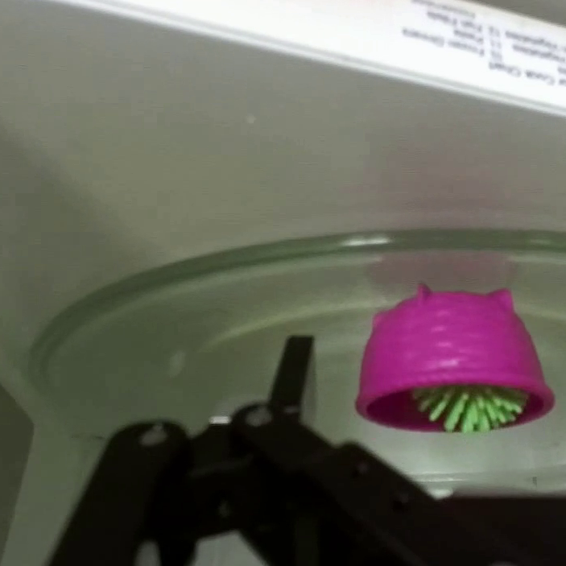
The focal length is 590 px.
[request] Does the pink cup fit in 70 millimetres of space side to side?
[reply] yep
